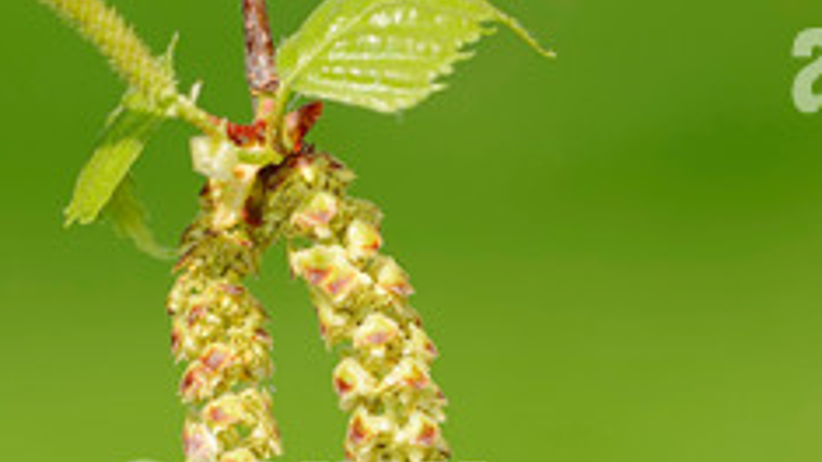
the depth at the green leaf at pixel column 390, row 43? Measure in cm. The distance from the camera to the green leaf at pixel column 390, row 43 is 19.9 cm.
